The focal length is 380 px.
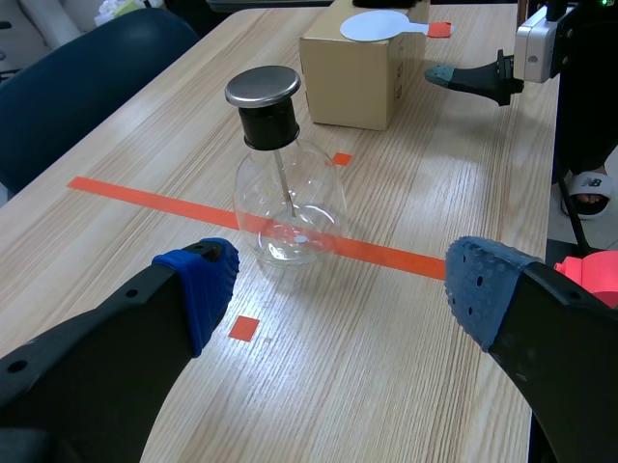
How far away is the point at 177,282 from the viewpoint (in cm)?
9.7

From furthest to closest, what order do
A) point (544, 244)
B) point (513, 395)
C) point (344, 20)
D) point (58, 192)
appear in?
1. point (58, 192)
2. point (344, 20)
3. point (544, 244)
4. point (513, 395)

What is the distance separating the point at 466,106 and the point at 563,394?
0.429 meters

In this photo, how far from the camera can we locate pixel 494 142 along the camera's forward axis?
0.399 metres

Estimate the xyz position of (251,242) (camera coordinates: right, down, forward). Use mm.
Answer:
(-51, 3, 320)

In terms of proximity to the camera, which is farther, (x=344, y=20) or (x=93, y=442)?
(x=344, y=20)

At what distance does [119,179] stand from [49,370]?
45.7 centimetres

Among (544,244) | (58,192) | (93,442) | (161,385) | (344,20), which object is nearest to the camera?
(93,442)

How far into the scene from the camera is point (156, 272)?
9.6cm

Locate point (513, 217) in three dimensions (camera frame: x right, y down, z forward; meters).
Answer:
(0.177, -0.019, 0.332)

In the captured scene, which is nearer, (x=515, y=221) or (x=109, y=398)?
(x=109, y=398)

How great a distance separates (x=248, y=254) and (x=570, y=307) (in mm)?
298

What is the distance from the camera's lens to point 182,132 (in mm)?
514

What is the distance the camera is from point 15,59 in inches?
88.51

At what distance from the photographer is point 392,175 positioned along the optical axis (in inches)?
15.45

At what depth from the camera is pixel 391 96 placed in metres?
0.422

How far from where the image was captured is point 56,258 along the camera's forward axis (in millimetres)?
393

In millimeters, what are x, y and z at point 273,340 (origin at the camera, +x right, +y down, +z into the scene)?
(-30, 79, 296)

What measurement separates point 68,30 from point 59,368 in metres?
2.890

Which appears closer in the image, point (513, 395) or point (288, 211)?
point (513, 395)

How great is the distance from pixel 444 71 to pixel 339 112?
4.78 inches

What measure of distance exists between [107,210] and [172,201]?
0.078 meters

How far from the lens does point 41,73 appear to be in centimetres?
56.8
